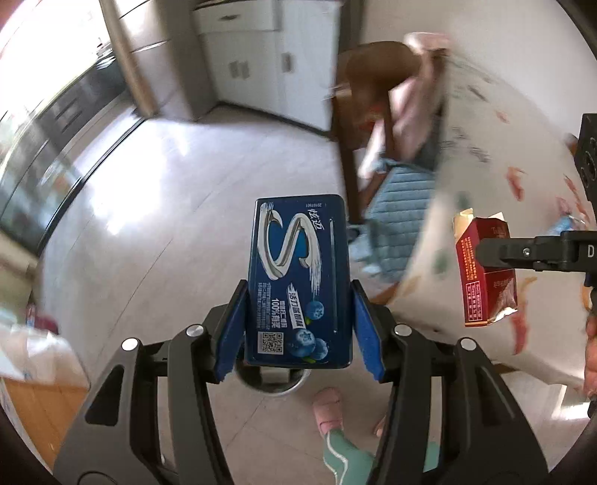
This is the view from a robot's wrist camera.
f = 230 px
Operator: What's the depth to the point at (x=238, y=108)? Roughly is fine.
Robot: Close to 148 cm.
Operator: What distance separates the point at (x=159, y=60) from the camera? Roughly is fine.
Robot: Estimated at 96 cm.
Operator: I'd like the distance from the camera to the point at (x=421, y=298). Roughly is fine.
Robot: Somewhere near 20 cm.
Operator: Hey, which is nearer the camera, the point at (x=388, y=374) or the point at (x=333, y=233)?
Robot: The nearer one is the point at (x=388, y=374).
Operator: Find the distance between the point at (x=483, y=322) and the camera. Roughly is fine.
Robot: Depth: 10 cm.
